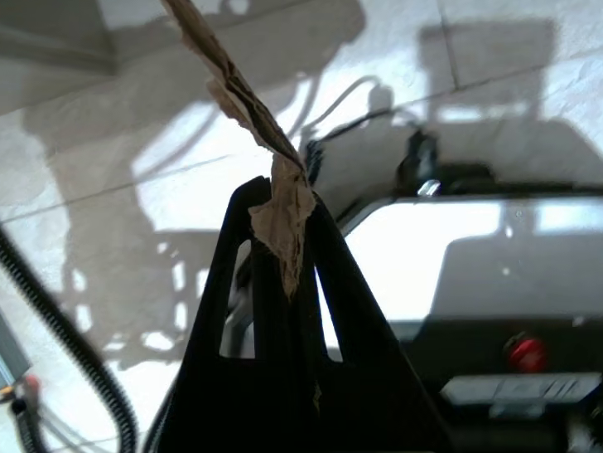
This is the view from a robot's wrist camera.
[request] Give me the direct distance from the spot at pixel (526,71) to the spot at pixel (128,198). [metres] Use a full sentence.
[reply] The vector from the spot at pixel (526,71) to the spot at pixel (128,198) has a length of 0.495 meters.
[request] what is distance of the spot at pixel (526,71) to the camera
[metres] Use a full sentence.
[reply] The spot at pixel (526,71) appears at a camera distance of 0.656 meters.
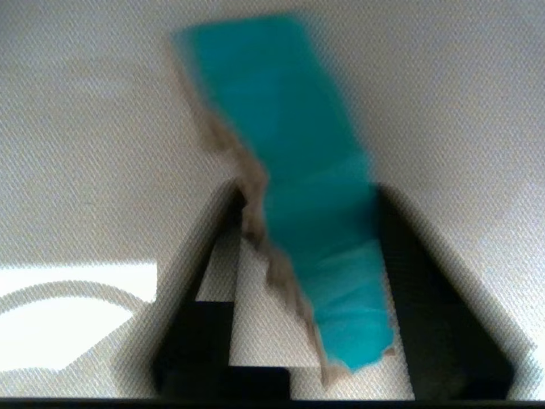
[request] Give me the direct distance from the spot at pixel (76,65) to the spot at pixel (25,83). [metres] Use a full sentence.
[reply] The vector from the spot at pixel (76,65) to the spot at pixel (25,83) has a length of 0.020 meters.
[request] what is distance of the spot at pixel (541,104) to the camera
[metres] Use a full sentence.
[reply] The spot at pixel (541,104) appears at a camera distance of 0.148 meters.
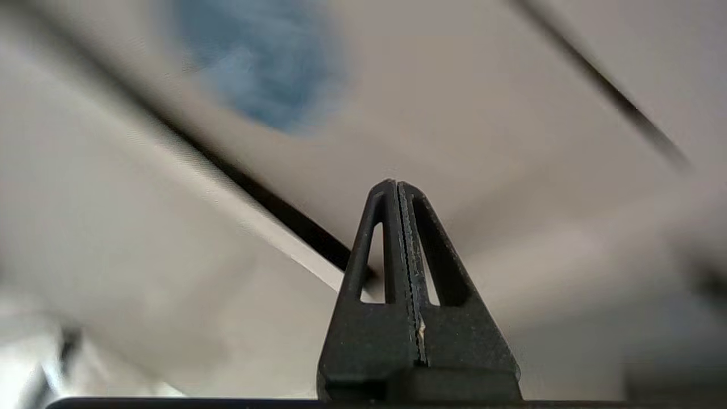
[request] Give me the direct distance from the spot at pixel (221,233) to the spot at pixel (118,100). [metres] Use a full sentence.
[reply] The vector from the spot at pixel (221,233) to the spot at pixel (118,100) has a length of 0.103 meters.
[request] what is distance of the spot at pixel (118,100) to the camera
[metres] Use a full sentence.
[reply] The spot at pixel (118,100) appears at a camera distance of 0.221 meters.
